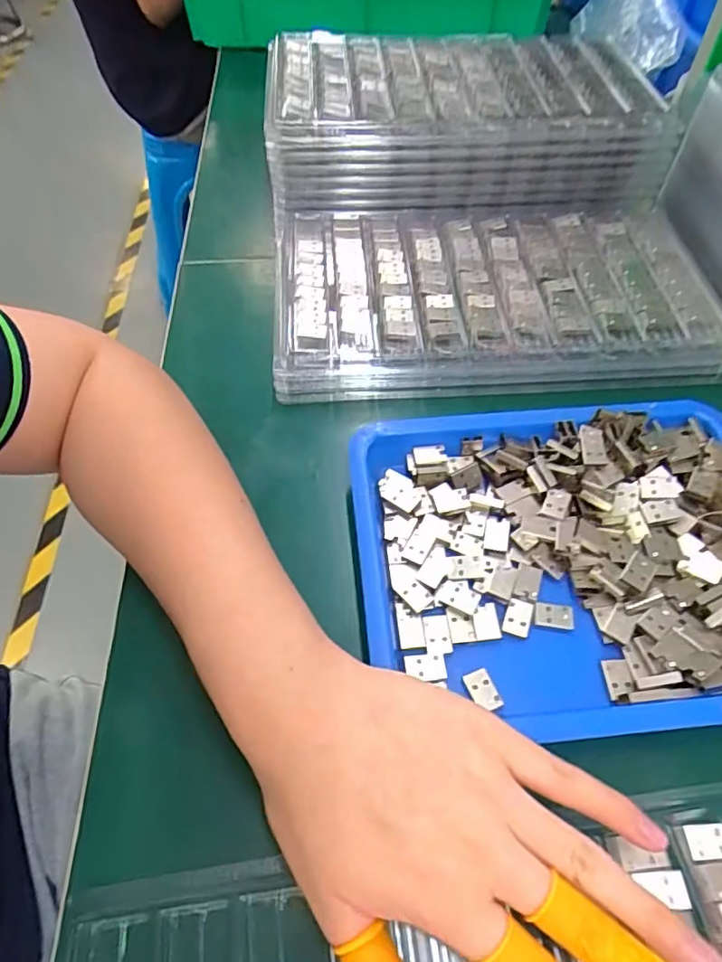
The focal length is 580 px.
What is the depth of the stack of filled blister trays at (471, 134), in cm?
47.2
